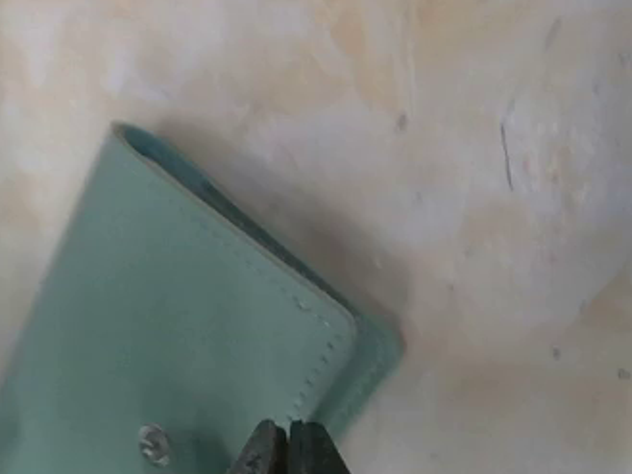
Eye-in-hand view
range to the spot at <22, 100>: 210 mm
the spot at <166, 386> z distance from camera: 177 mm
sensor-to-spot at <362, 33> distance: 168 mm
